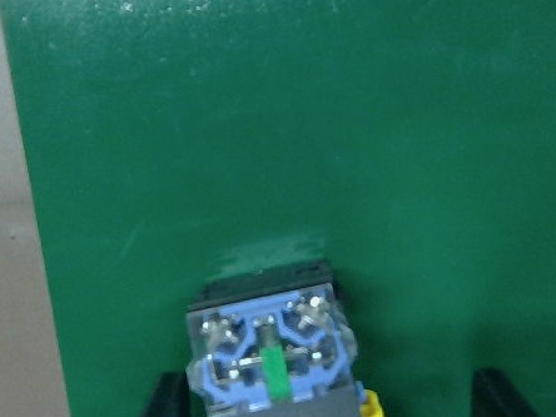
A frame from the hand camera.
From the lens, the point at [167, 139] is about 143 millimeters away.
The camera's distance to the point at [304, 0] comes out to 136 millimeters.
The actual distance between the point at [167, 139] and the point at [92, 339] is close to 55 millimeters.
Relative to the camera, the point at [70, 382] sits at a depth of 153 millimeters.
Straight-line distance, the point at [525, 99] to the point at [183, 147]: 84 millimeters.
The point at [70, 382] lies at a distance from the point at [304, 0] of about 113 millimeters.
